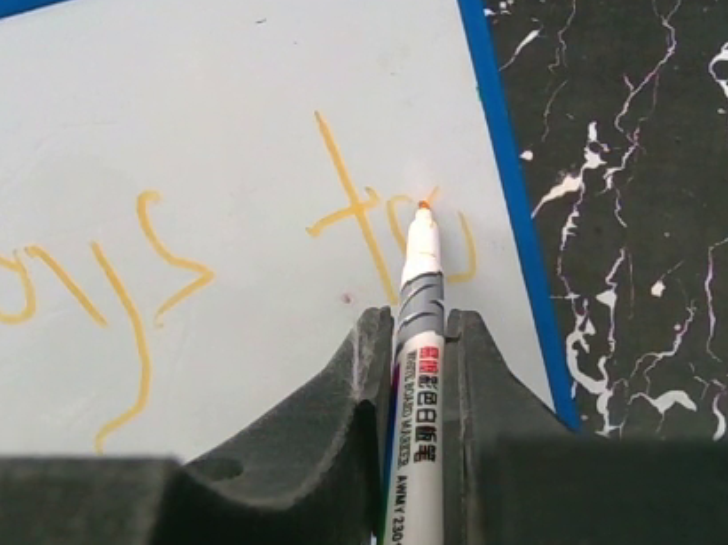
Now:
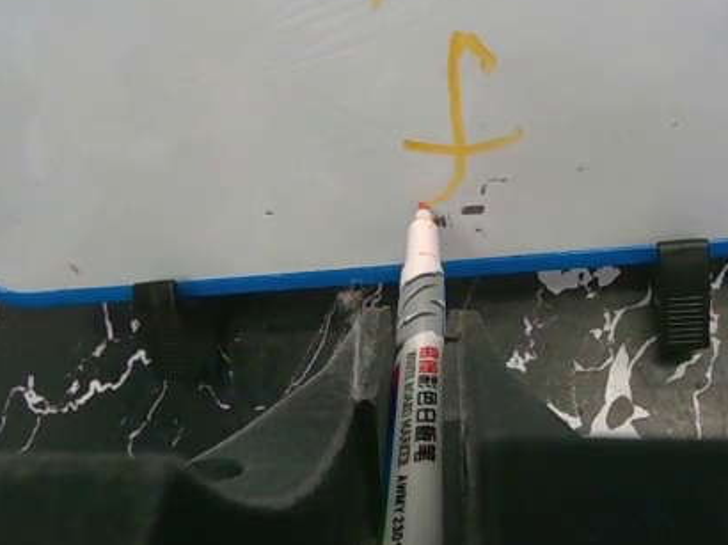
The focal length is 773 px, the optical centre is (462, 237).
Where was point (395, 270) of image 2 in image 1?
out of view
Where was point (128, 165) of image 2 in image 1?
out of view
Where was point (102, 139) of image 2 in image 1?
out of view
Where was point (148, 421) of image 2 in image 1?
out of view
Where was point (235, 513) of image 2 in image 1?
on the gripper
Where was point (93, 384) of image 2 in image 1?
out of view
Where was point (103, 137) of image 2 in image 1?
out of view
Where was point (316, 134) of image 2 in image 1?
hidden
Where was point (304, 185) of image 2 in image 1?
out of view
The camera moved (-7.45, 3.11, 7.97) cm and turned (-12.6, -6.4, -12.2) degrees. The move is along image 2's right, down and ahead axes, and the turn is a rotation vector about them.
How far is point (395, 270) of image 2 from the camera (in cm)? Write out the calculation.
Match in image 1: out of view, so can't triangulate
Depth by eye: about 22.0 cm
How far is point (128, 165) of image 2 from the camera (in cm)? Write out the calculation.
Match in image 1: out of view, so can't triangulate
Depth by eye: about 20.6 cm
